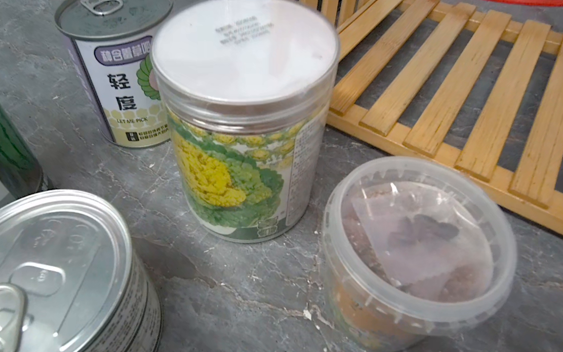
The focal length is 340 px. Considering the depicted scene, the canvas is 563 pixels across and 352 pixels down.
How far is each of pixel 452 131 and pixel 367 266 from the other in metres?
0.170

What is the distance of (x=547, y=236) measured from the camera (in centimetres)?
22.3

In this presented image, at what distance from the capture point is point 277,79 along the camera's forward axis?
14.1cm

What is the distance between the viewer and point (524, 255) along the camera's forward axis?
0.214 m

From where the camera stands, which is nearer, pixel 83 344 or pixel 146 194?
pixel 83 344

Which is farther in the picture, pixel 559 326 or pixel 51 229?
pixel 559 326

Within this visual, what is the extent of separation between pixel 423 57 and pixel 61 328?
1.004ft

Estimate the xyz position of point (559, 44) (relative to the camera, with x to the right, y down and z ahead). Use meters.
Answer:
(0.236, -0.104, 0.330)

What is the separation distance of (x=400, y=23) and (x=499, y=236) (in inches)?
9.90

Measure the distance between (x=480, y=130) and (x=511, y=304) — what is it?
0.352 ft

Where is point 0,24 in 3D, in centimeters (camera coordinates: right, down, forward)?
(-32.1, -16.1, 35.7)

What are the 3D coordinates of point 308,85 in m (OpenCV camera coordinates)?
(0.010, -0.033, 0.140)

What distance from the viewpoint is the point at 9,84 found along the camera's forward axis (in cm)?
28.8

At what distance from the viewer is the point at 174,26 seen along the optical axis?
0.161 m

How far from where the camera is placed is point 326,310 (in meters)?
0.182

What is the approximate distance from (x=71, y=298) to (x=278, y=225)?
113 millimetres

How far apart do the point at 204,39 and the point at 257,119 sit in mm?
50

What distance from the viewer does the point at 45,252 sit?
127mm

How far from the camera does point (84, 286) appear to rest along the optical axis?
0.119 metres

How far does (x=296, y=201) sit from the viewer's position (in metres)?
0.194

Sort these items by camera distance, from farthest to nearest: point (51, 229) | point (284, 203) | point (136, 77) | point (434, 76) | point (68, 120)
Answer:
point (434, 76) → point (68, 120) → point (136, 77) → point (284, 203) → point (51, 229)

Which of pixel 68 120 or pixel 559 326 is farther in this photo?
pixel 68 120

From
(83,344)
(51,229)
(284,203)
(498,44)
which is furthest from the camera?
(498,44)
